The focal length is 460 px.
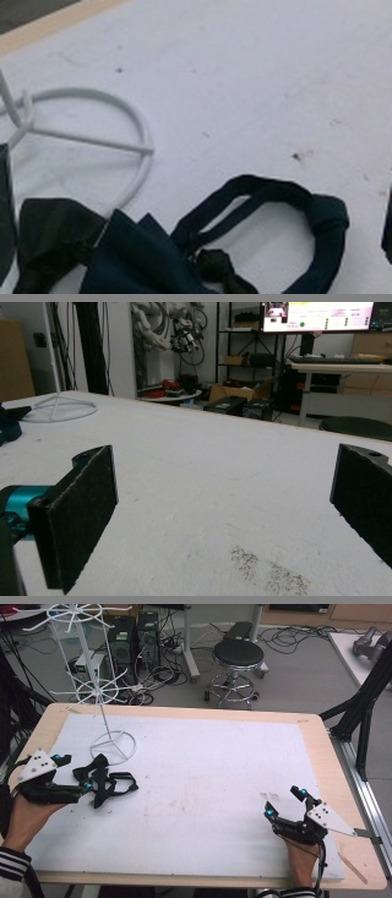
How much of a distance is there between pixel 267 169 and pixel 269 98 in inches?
2.57

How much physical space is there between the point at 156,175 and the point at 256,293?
0.308 ft

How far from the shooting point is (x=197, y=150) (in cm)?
28.8

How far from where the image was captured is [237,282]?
21.8 cm

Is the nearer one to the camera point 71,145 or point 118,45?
point 71,145

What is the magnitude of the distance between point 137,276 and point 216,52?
216 millimetres

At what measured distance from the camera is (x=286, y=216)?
25.0 centimetres

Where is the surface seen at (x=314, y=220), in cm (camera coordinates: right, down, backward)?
(5.6, 3.5, -22.9)

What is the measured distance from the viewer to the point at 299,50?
0.360 metres

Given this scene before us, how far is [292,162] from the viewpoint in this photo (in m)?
0.277

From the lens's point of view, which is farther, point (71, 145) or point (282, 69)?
point (282, 69)

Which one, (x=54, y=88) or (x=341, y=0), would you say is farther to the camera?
(x=341, y=0)

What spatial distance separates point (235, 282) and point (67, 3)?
1828 mm

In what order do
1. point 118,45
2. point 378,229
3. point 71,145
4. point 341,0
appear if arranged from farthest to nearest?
point 341,0, point 118,45, point 71,145, point 378,229

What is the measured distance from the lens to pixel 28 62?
1.222 feet

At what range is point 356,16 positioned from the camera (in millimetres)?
392

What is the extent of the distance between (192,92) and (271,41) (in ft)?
0.285

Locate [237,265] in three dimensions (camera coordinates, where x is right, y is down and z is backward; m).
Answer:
(0.020, 0.058, -0.229)

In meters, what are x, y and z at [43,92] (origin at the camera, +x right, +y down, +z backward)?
(-0.113, -0.040, -0.334)

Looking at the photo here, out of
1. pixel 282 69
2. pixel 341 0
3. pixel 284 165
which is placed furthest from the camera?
pixel 341 0

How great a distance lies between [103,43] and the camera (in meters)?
0.386

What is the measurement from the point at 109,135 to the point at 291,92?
12.7 cm

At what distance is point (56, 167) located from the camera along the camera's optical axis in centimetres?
28.4
